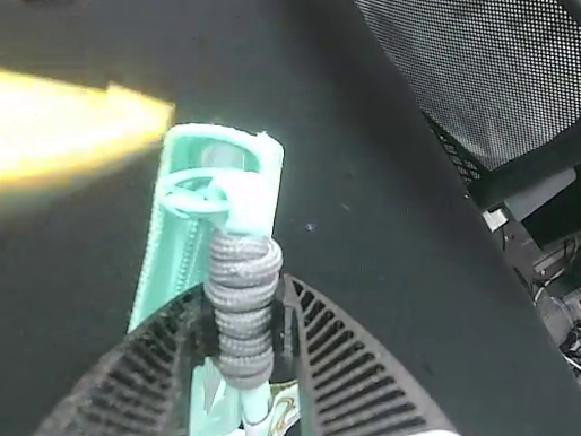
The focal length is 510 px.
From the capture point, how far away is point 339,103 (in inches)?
16.63

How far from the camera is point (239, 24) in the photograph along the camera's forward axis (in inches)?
16.05

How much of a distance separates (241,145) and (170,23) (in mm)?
287

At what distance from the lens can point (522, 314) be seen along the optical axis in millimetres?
420

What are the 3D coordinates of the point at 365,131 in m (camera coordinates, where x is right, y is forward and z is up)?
(0.062, 0.424, 0.072)

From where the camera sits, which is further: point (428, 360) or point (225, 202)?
point (428, 360)

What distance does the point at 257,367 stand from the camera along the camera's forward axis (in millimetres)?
127

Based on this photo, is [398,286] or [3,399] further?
[398,286]

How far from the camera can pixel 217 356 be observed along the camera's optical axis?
12.8cm

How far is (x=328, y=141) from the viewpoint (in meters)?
0.402

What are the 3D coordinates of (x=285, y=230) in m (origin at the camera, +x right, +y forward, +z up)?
(-0.004, 0.353, -0.009)

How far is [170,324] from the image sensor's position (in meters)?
0.116

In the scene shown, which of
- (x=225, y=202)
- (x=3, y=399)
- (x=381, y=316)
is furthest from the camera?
(x=381, y=316)

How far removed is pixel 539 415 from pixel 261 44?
0.362 m

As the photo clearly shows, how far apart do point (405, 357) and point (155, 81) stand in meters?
0.258

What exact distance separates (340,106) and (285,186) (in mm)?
99

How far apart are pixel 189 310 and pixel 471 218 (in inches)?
14.36

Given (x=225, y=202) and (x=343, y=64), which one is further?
(x=343, y=64)

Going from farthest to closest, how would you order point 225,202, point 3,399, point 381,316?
point 381,316
point 3,399
point 225,202

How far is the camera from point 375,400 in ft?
0.300

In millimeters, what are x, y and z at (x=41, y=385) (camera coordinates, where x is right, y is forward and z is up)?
(-126, 259, -85)

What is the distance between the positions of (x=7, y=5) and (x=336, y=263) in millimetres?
271

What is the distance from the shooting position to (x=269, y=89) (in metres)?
0.395
